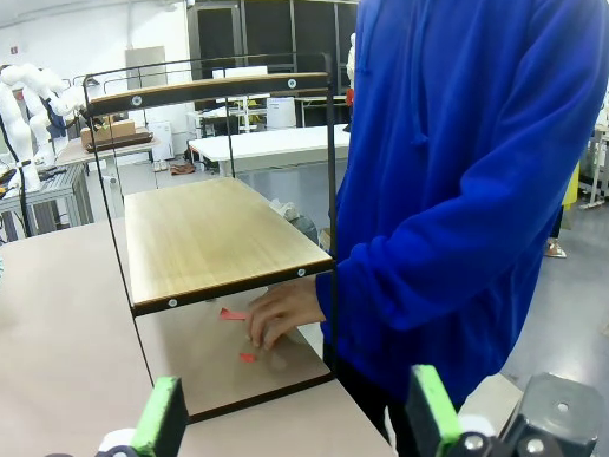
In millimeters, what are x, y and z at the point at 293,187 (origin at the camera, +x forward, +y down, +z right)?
(2585, -253, -67)

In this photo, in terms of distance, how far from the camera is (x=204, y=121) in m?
5.454

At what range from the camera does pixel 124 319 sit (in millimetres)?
620

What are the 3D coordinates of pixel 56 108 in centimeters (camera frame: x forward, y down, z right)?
(214.7, -74.2, -145.4)

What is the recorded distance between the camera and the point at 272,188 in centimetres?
250.3

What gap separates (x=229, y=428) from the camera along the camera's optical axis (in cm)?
41.8

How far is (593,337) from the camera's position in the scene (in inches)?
67.15

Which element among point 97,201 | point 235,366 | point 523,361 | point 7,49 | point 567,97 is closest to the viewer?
point 567,97

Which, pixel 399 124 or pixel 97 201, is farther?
pixel 97 201

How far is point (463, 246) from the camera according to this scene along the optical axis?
375 millimetres

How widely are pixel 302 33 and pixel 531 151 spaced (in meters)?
7.186

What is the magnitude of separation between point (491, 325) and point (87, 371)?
53.3 cm

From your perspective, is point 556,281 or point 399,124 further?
point 556,281

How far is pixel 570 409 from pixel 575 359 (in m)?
0.880

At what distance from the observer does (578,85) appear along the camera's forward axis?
31.4cm

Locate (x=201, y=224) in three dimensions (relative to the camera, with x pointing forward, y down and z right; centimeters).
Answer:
(54.0, -0.5, -13.4)

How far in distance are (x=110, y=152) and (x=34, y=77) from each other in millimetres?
738

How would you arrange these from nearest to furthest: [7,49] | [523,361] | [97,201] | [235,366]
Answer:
1. [235,366]
2. [523,361]
3. [97,201]
4. [7,49]

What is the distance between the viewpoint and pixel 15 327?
59.0 cm

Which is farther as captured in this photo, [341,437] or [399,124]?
[399,124]

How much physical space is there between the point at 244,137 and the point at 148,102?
205.9 cm

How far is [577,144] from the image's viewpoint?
33.6 centimetres

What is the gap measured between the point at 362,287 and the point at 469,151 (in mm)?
183
